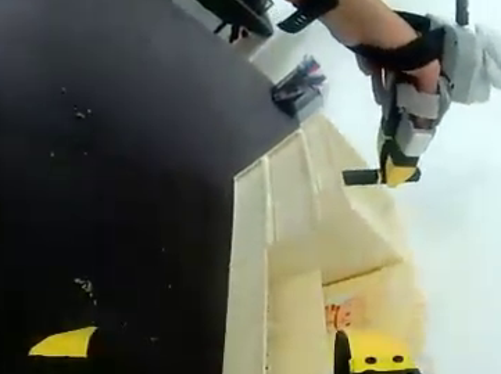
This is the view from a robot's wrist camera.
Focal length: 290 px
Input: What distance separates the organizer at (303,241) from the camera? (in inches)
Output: 10.7
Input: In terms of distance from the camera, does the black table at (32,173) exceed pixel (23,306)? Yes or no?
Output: Yes
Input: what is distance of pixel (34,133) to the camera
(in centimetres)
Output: 20.6
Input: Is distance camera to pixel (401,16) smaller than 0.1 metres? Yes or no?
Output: No
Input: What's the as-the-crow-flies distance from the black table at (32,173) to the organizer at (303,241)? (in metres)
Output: 0.248
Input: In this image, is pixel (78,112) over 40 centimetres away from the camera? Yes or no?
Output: No
